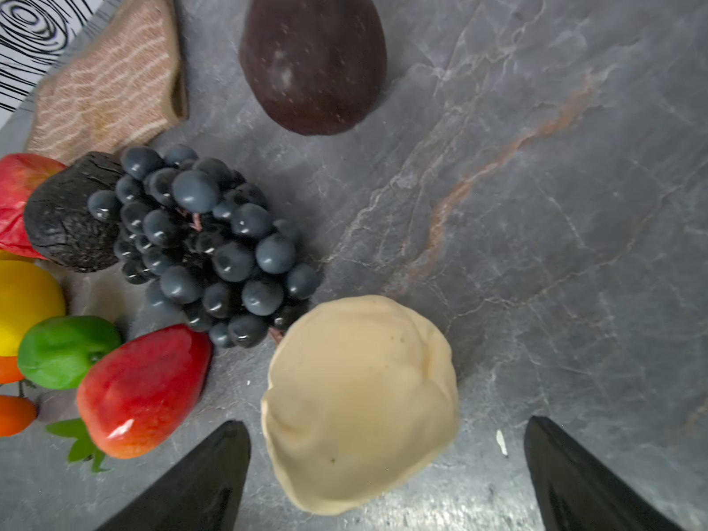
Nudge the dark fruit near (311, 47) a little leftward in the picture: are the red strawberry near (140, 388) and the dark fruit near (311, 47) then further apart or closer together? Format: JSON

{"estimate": "closer together"}

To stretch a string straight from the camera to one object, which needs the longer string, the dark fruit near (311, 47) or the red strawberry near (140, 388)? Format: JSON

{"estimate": "the red strawberry"}

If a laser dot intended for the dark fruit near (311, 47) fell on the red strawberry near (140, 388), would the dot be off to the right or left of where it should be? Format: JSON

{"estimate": "left"}

